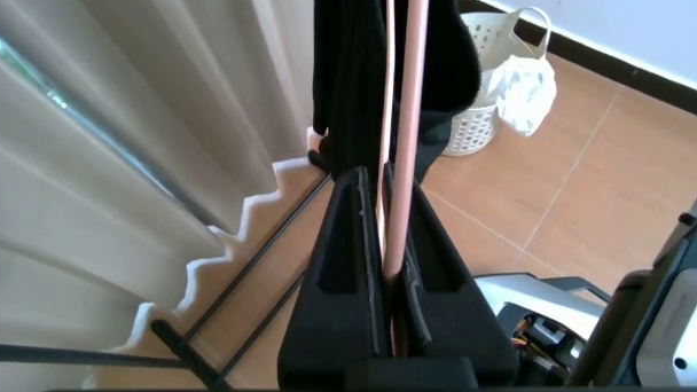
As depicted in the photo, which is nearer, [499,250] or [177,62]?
[177,62]

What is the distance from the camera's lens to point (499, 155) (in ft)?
4.47

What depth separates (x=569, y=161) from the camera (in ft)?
4.36

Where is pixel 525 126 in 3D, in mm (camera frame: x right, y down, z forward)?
(533, -210, 1125)

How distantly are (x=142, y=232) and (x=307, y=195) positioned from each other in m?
0.55

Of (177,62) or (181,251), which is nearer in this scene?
(177,62)

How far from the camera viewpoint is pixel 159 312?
3.936 feet

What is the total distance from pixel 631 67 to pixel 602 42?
138mm

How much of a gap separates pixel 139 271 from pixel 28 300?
0.782ft

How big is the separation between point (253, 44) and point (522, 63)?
2.426ft

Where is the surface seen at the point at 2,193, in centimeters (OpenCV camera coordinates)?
(-58.1, -0.5, 61.9)

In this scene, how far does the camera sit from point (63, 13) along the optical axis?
1.814 feet

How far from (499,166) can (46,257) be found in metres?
1.31

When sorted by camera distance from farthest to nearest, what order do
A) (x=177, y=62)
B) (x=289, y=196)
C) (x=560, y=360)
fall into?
1. (x=289, y=196)
2. (x=560, y=360)
3. (x=177, y=62)

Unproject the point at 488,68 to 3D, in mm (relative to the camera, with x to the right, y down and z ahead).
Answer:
(497, -454, 1323)

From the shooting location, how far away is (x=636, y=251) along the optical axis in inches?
46.17

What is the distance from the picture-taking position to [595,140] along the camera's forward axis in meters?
1.36

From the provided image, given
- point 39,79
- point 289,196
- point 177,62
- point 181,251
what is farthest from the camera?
point 289,196

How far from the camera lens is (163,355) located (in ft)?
3.76

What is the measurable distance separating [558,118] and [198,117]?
126.9 cm

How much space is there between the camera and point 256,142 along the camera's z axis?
1.16m

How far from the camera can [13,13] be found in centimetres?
48.4

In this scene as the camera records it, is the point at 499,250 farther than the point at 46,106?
Yes
